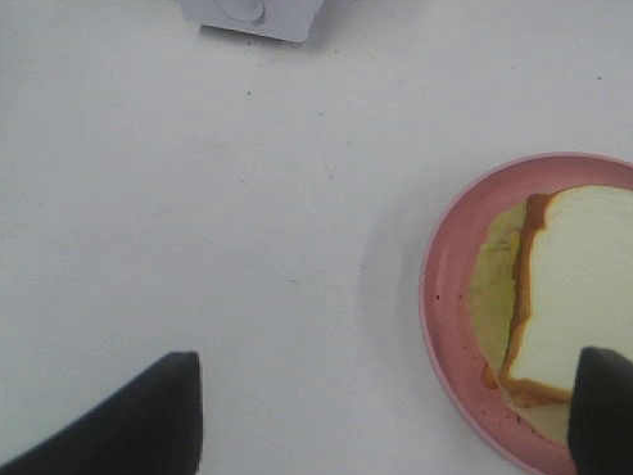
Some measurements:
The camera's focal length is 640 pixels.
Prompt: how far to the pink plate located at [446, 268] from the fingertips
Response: Estimated at 0.283 metres.

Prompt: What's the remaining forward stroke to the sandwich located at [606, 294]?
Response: 0.213 metres or so.

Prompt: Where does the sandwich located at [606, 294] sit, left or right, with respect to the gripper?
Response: right

